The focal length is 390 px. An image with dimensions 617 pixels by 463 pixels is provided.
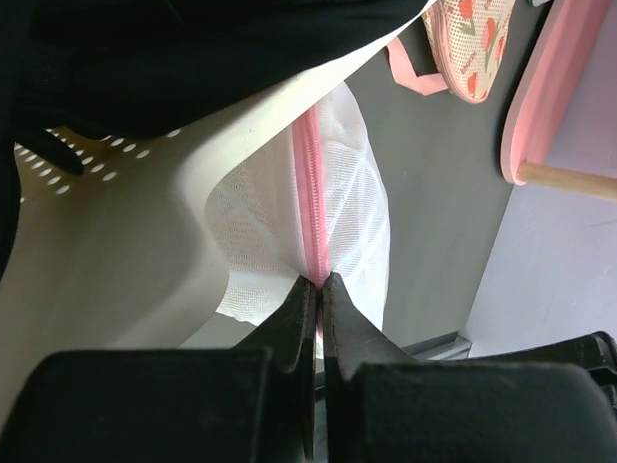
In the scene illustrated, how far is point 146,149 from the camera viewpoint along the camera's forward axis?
0.375 feet

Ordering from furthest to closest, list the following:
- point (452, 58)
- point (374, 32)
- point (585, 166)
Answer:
point (585, 166) → point (452, 58) → point (374, 32)

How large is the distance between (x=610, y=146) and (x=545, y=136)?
0.101m

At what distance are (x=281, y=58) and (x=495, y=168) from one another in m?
0.570

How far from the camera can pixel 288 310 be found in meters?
0.103

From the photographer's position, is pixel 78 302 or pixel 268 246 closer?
pixel 78 302

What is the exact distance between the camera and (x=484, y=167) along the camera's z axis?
569 millimetres

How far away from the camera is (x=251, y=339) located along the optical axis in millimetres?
86

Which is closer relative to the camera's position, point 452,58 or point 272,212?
point 272,212

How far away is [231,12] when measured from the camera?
0.344 feet

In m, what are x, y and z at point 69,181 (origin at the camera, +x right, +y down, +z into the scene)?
(-0.075, -0.016, 0.123)

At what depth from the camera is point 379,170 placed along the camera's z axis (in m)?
0.406

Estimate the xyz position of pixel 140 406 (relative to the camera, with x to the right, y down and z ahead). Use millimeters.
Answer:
(-14, 14, 32)

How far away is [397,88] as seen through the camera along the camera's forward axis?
38.5cm

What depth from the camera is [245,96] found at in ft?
0.359

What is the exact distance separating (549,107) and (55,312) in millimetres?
704

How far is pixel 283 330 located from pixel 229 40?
78 mm

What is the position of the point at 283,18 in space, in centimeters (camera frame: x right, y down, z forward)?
(-0.7, -5.8, 10.6)

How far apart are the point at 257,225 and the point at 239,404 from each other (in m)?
0.121

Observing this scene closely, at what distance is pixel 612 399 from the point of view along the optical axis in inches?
7.16

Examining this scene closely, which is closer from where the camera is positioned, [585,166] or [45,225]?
[45,225]

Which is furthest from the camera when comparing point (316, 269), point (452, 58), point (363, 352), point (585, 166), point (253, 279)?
point (585, 166)

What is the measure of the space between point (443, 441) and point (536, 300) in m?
0.769
